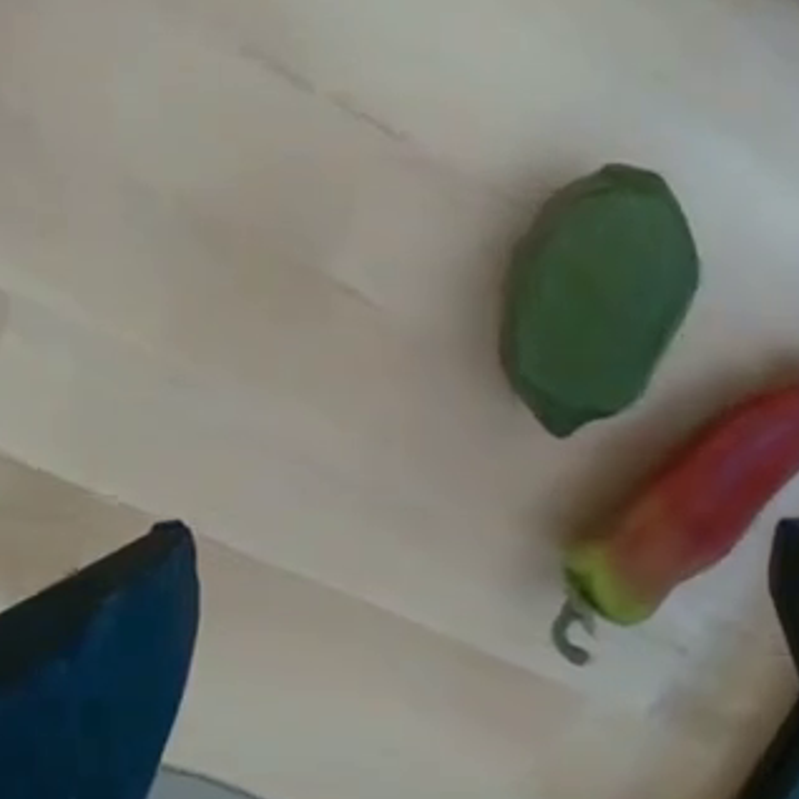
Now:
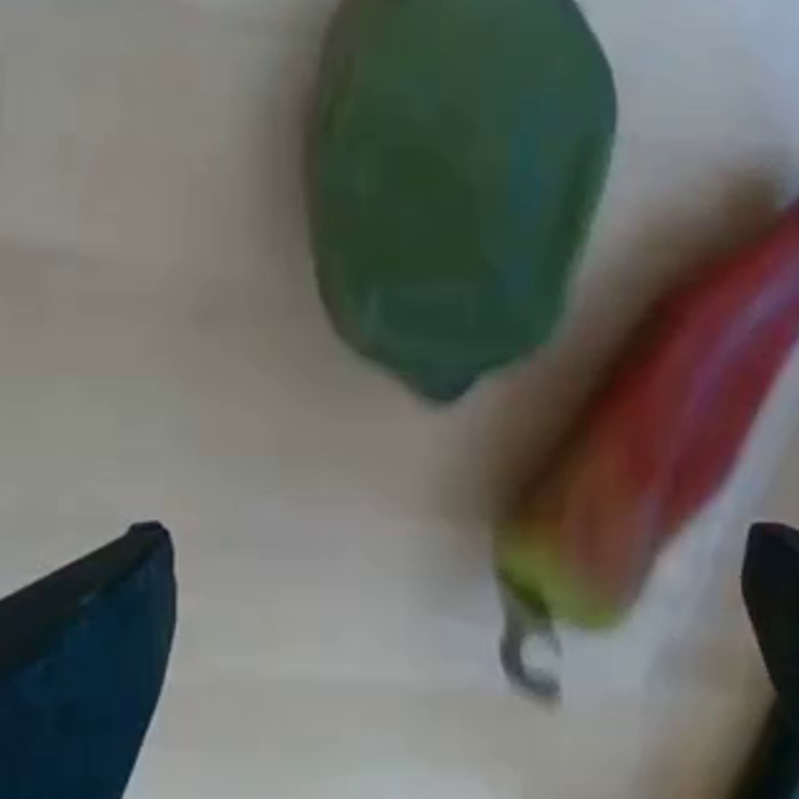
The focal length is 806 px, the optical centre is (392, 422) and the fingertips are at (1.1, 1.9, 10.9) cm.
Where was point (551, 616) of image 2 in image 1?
[594, 604]
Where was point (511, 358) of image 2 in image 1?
[607, 414]
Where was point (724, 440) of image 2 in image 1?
[742, 513]
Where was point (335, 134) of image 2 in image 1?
[537, 258]
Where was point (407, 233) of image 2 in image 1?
[564, 321]
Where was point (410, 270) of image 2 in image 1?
[560, 343]
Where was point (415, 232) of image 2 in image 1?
[568, 322]
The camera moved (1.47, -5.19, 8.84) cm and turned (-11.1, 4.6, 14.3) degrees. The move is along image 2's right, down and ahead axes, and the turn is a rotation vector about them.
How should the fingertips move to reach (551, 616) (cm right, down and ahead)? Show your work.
In image 1: (594, 604)
Lens distortion: small
With the camera's turn undone = (594, 604) rotated by (11.1, -4.6, -14.3) degrees = (542, 399)
Disparity in y = 399 - 616 = -217 px
Pixels from centre = 399 - 422 = -23 px
Depth = (focal length * move down - pixels from centre * move ahead) / disparity = (806 * (-5.19) - (-23) * 8.84) / (-217) = (-4183.14 - (-203.32)) / (-217) = -3979.82 / (-217) = 18.3 cm
Right of the camera = (x - centre x) * depth / focal length = (551 - 392) * 18.3 / 806 = 3.6 cm
Down from the camera = (y - centre y) * depth / focal length = (616 - 422) * 18.3 / 806 = 4.4 cm
From the fingertips = (right, down, depth) - fingertips = (3.6, 4.4, 18.3) - (1.1, 1.9, 10.9) = (2.5, 2.5, 7.4) cm
Would closing now pinch that exact spot? no
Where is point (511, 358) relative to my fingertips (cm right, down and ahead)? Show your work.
In image 1: (607, 414)
Lens distortion: small
With the camera's turn undone = (607, 414) rotated by (11.1, -4.6, -14.3) degrees = (516, 213)
Disparity in y = 213 - 358 = -145 px
Pixels from centre = 213 - 422 = -209 px
Depth = (focal length * move down - pixels from centre * move ahead) / disparity = (806 * (-5.19) - (-209) * 8.84) / (-145) = (-4183.14 - (-1847.56)) / (-145) = -2335.58 / (-145) = 16.1 cm
Right of the camera = (x - centre x) * depth / focal length = (511 - 392) * 16.1 / 806 = 2.4 cm
Down from the camera = (y - centre y) * depth / focal length = (358 - 422) * 16.1 / 806 = -1.3 cm
From the fingertips = (right, down, depth) - fingertips = (2.4, -1.3, 16.1) - (1.1, 1.9, 10.9) = (1.3, -3.2, 5.2) cm
Would closing now pinch that exact spot? no
